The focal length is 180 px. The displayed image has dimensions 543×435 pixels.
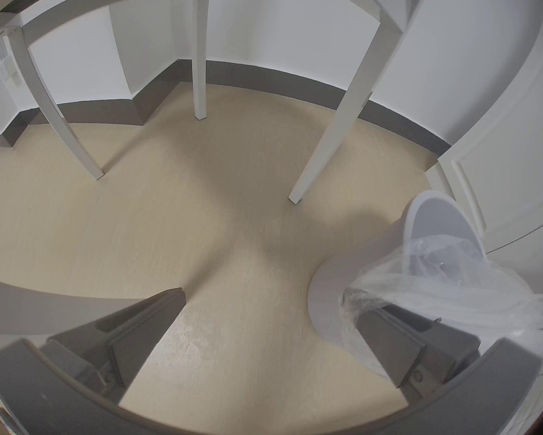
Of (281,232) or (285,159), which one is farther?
(285,159)

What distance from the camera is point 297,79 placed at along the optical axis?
517 mm

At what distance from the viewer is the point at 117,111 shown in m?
0.34

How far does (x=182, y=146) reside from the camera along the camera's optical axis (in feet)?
1.29

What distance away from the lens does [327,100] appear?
1.912 feet

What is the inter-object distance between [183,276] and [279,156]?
0.36m

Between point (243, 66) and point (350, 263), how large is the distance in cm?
67.3

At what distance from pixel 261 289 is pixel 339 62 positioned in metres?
0.71

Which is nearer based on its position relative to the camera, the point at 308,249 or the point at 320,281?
the point at 320,281

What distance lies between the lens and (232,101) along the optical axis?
1.663 ft

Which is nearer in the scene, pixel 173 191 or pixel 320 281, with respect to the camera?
pixel 320 281

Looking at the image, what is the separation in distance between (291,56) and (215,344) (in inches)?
31.35

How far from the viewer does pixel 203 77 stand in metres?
0.34

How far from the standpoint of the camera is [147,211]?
314 millimetres

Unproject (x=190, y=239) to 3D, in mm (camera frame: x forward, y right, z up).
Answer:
(316, -156, -44)

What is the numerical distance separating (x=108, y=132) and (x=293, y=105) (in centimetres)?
63.2

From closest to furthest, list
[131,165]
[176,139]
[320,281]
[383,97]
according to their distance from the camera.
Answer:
[320,281], [131,165], [176,139], [383,97]

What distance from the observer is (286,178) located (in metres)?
0.42

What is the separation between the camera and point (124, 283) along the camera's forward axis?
25.3 cm

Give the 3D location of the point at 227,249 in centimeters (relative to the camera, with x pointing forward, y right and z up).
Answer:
(32.5, -8.4, -6.2)

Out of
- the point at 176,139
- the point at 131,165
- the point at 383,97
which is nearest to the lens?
the point at 131,165

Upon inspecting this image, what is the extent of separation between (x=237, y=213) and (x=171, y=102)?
1.522 ft

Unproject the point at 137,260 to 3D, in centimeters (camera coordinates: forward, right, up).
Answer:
(27.5, -25.2, -8.7)
